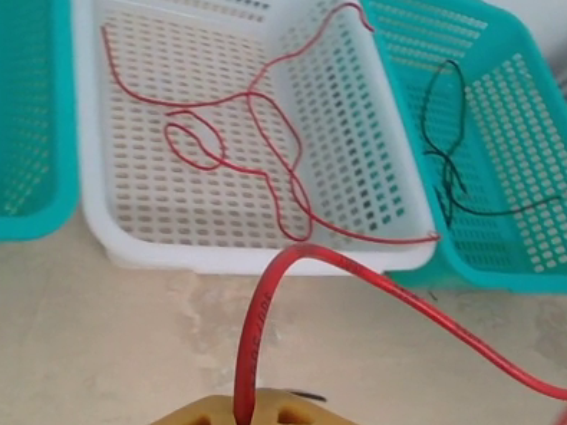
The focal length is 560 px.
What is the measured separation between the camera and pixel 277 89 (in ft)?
1.885

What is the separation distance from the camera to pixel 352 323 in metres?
0.493

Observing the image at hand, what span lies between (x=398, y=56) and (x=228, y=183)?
1.024 ft

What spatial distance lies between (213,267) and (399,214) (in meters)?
0.182

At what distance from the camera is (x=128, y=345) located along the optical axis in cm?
38.7

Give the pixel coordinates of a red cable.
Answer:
(264,306)

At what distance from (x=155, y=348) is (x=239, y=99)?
0.258 meters

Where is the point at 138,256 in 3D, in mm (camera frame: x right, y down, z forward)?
(-81, 24, 307)

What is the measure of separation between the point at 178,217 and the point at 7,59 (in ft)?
0.594

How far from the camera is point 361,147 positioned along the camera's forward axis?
495mm

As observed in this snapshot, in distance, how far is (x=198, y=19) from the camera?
56.3 centimetres

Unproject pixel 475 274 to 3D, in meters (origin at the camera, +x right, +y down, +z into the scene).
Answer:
(0.145, 0.047, 0.437)

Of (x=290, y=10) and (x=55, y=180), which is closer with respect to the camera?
(x=55, y=180)

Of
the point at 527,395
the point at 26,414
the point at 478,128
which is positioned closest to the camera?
the point at 26,414

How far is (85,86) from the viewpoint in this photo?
34.2cm

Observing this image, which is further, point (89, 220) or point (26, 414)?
point (26, 414)

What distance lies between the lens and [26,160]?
1.146 ft

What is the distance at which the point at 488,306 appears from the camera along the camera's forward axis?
1.934 feet
